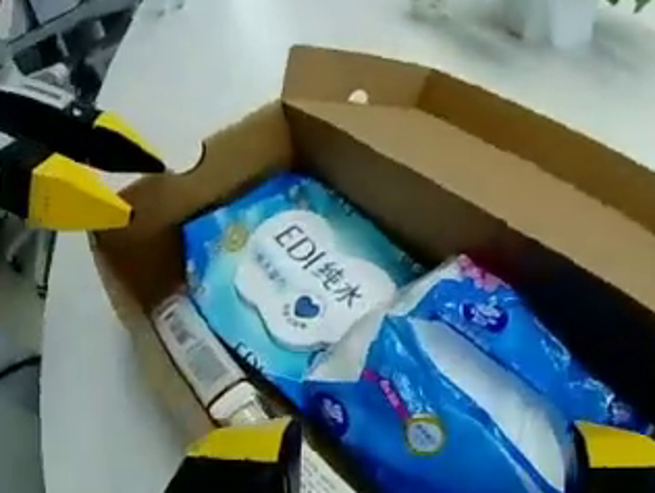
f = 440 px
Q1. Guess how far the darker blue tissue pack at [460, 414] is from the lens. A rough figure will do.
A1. Approx. 15 cm.

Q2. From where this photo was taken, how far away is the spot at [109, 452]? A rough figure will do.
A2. Approx. 23 cm.

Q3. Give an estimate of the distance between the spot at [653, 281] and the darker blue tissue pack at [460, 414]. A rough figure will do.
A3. Approx. 12 cm.

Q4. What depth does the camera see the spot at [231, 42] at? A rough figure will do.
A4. Approx. 64 cm.

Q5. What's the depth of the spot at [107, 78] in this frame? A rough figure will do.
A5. Approx. 65 cm.

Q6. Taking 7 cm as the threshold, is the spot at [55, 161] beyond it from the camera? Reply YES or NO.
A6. YES.

